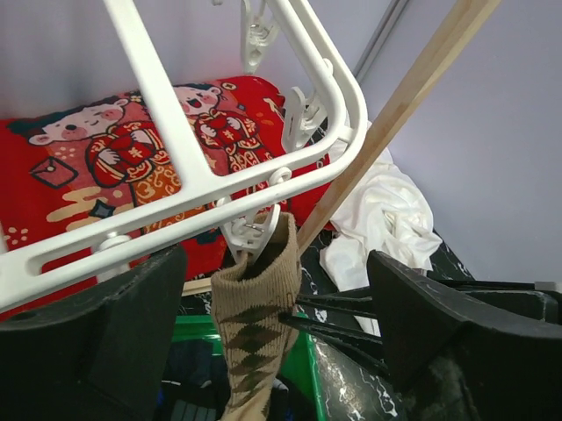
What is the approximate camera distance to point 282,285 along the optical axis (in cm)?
20.3

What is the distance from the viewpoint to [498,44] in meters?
0.66

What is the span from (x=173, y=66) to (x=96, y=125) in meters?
0.20

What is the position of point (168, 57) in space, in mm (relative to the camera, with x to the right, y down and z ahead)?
(-201, -276, 600)

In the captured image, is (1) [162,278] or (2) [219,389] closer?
(1) [162,278]

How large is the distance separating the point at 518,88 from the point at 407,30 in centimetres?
29.1

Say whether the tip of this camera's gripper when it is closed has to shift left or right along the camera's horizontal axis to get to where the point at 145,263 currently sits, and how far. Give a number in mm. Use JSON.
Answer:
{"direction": "left", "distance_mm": 46}

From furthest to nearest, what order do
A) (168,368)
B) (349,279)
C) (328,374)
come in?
(349,279)
(328,374)
(168,368)

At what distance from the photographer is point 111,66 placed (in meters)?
0.55

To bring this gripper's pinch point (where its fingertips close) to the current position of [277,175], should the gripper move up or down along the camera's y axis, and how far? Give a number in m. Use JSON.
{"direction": "up", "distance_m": 0.038}

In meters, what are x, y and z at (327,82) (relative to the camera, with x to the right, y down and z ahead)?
(0.024, -0.069, 0.180)

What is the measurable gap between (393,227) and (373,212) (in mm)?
76

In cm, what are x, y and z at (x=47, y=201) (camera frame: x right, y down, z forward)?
(-28.6, -1.5, 41.3)

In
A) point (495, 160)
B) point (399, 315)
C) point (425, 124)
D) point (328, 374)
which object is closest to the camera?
point (399, 315)

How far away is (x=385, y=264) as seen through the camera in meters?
0.13

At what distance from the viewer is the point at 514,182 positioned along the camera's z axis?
714 mm

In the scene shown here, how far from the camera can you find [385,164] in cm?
89.5

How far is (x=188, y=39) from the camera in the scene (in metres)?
0.59

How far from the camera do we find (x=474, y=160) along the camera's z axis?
0.77 metres

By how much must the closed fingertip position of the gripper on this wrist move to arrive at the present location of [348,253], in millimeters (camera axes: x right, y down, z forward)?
(132, 60, 528)

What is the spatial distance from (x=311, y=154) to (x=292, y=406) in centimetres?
43.3

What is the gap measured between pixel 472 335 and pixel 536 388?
0.01 m

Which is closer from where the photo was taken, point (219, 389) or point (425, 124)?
point (219, 389)

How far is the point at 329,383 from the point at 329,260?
0.21m

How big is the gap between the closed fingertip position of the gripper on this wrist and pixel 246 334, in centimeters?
9.5

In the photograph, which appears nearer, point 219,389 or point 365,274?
point 219,389

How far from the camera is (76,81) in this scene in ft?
1.78
